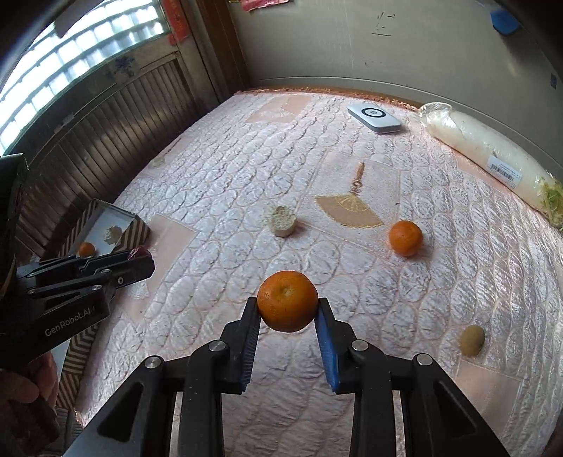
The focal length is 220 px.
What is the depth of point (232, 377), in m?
0.065
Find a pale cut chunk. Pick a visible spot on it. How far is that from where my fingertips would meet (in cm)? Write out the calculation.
Where the fingertips would meet: at (284, 309), depth ≈ 12.9 cm
Pale cut chunk: at (280, 221), depth ≈ 20.8 cm
Forward = object depth - fingertip depth = 20.8 - 12.9 = 7.9 cm
Right of the fingertips ≈ -0.3 cm
Down from the fingertips ≈ -6.4 cm
Total distance = √(forward² + right² + down²) = √(7.9² + (-0.3)² + (-6.4)²) = 10.2 cm
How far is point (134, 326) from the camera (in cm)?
19.1
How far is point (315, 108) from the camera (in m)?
0.356
